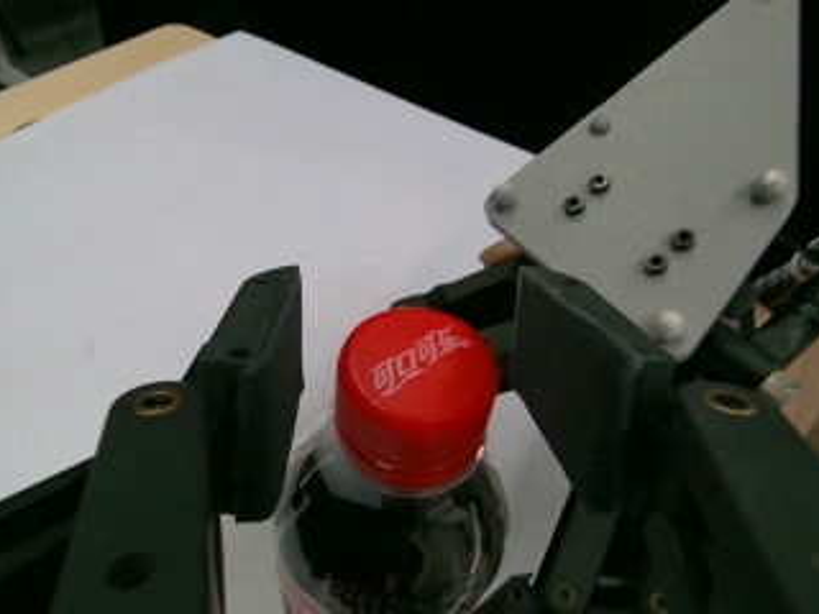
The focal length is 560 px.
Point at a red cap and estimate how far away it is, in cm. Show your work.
Pixel: (418, 372)
Opposite edges: (410, 490), (422, 311)
Span in the image = sqrt((422 - 410)^2 + (490 - 311)^2) = 179 px
True span: about 3.6 cm
Distance = focal length * true span / span in the image = 560 * 3.6 / 179 = 11.3 cm
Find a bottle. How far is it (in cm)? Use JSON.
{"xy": [392, 510], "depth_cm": 12.3}
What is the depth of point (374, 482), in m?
0.12
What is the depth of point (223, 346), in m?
0.08
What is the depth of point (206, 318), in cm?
36.0
